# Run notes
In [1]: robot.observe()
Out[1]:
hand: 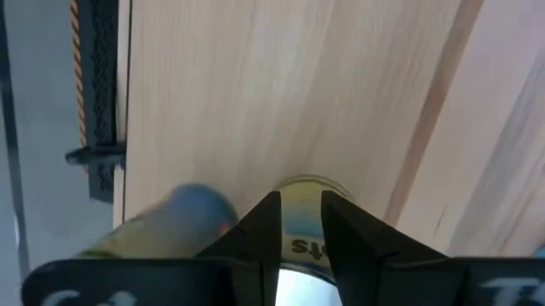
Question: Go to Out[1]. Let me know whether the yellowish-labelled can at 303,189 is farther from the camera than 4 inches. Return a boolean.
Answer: True

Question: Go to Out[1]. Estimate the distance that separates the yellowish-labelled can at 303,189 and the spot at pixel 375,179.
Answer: 1.9 inches.

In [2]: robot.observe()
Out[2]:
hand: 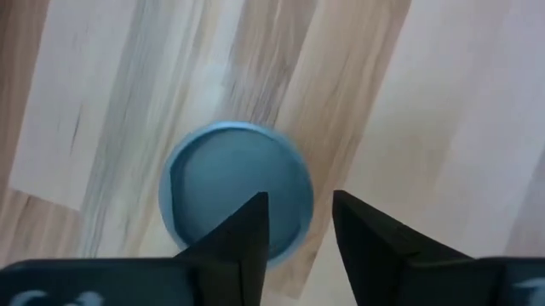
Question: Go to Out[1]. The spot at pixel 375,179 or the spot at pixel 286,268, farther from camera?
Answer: The spot at pixel 375,179.

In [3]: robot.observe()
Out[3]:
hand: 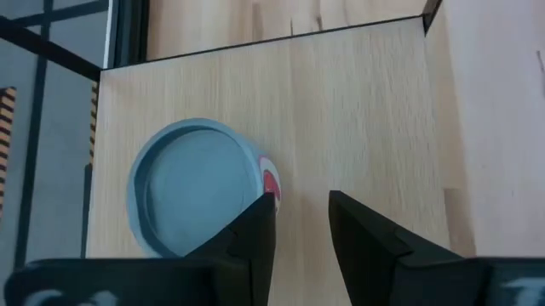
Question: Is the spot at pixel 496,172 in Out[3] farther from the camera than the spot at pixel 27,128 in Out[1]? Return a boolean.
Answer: False

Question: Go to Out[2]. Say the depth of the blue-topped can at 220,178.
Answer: 5.3 inches.

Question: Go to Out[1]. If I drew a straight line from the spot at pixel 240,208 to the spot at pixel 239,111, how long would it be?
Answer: 2.9 inches.

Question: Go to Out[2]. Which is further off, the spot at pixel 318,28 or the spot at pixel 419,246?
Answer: The spot at pixel 318,28.

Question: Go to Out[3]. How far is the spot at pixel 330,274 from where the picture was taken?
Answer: 5.2 inches.

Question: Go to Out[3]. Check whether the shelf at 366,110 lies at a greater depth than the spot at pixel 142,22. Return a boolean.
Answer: False

